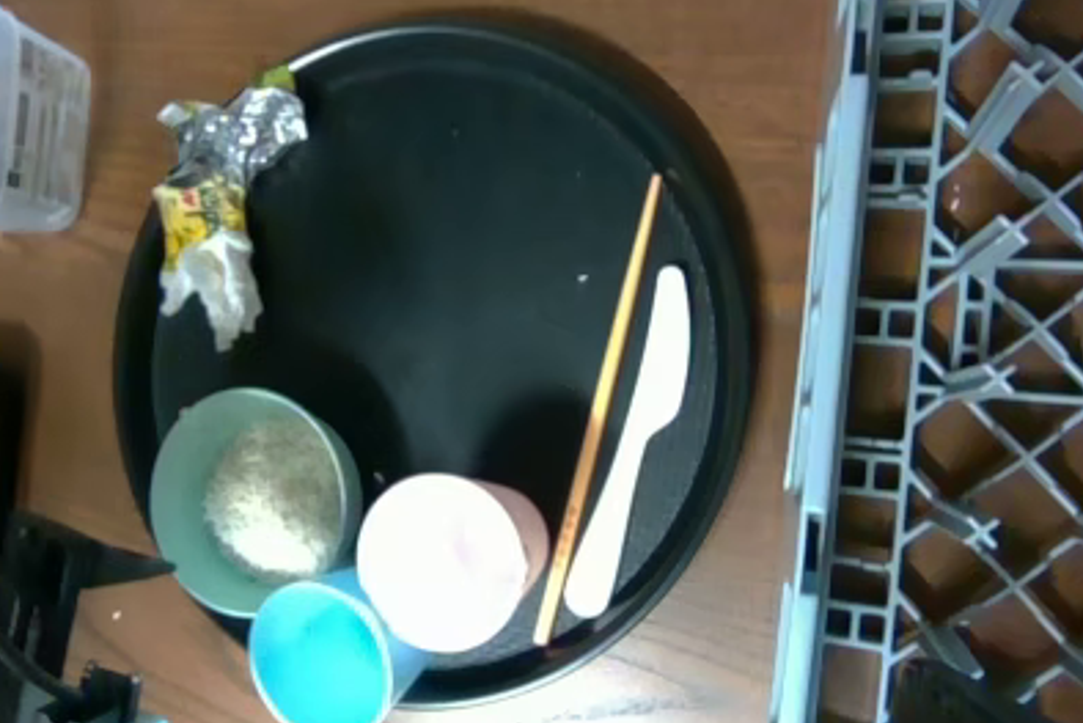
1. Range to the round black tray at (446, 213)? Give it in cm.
47.9 centimeters
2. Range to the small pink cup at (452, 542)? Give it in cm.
38.6 centimeters
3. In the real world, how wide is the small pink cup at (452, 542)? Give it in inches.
2.9 inches
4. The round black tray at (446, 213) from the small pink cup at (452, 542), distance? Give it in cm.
18.8 centimeters
